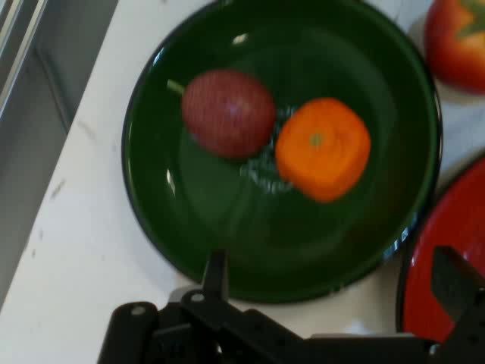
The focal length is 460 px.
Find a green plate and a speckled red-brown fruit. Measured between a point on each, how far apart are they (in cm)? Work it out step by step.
Green plate: at (295, 248), depth ≈ 32.3 cm
Speckled red-brown fruit: at (228, 108), depth ≈ 29.6 cm
Difference across the image ≈ 10.6 cm
Depth difference = 32.3 - 29.6 = 2.7 cm
Straight-line distance = √(difference across the image² + depth difference²) = √(10.6² + 2.7²) = 10.9 cm
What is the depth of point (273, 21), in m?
0.348
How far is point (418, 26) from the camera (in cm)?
33.5
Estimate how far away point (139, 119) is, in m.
0.345
